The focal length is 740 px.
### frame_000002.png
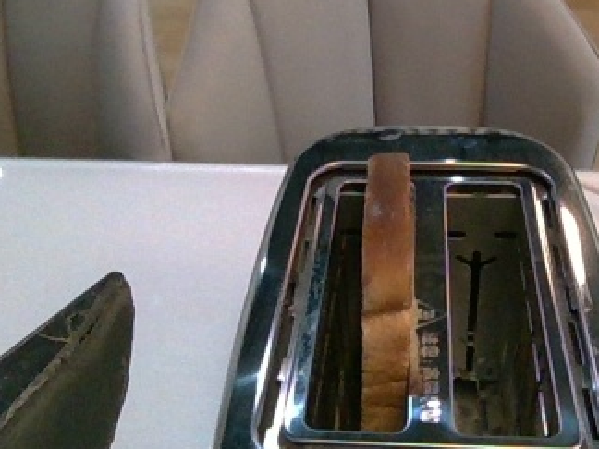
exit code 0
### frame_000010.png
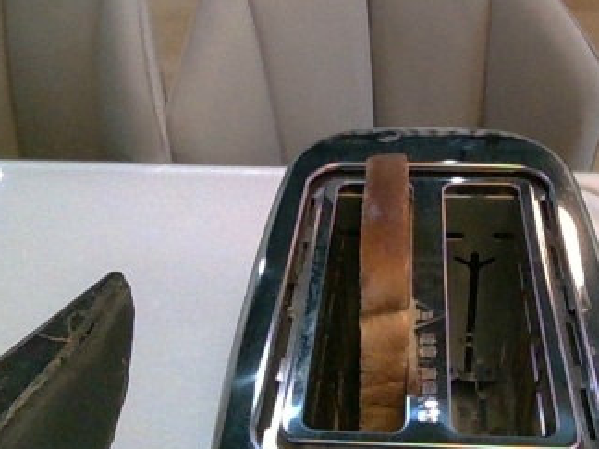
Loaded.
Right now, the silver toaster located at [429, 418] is 17.2 centimetres from the gripper tips.
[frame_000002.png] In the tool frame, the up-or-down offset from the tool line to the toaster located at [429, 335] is 14.0 centimetres down.
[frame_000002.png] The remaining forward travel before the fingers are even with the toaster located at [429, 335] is 13.5 centimetres.
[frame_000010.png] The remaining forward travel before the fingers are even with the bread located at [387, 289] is 13.9 centimetres.
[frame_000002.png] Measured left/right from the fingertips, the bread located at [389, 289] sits 0.3 centimetres left.
